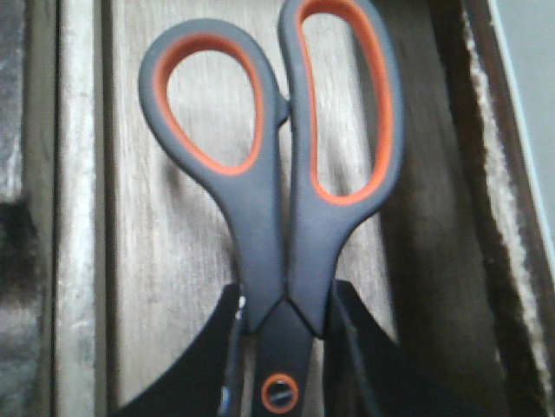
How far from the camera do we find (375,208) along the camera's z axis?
12.3 cm

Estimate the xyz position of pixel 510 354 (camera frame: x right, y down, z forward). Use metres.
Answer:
(0.055, 0.037, 0.103)

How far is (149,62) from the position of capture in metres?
0.124

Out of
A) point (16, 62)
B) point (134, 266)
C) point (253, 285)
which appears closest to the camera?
point (16, 62)

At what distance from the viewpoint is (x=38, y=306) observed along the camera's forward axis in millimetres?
101

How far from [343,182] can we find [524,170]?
0.080m

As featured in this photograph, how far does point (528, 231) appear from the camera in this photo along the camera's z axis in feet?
0.331

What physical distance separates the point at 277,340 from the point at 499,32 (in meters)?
0.099

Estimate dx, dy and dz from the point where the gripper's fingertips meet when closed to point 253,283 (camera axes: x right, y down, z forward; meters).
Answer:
(-0.008, -0.008, 0.001)

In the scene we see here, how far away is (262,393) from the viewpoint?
4.55 inches

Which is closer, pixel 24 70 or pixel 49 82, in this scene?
pixel 24 70

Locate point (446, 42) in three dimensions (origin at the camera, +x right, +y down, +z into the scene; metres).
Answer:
(0.048, -0.046, 0.125)

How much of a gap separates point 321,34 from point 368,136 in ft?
0.170

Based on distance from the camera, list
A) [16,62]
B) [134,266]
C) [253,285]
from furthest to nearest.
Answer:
[134,266], [253,285], [16,62]

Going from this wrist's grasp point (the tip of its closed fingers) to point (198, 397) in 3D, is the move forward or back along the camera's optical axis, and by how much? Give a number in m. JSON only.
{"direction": "back", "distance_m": 0.051}

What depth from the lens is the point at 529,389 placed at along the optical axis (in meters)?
0.097

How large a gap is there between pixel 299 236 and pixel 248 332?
32 mm

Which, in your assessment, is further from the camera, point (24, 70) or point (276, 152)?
point (276, 152)

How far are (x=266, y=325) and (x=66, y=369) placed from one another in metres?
0.053

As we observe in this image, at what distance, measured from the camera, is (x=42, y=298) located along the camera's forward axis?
103mm

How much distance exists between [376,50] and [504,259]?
0.067m

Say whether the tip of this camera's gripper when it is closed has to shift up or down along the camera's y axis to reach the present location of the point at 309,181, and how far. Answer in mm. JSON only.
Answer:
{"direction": "up", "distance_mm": 37}

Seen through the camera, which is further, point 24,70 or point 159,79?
point 159,79

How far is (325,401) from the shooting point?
79mm

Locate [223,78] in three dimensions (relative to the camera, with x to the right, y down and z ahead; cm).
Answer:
(-2.4, -5.0, 17.7)

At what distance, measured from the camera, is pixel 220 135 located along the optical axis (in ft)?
0.560

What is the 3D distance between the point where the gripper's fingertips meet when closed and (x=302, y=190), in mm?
35
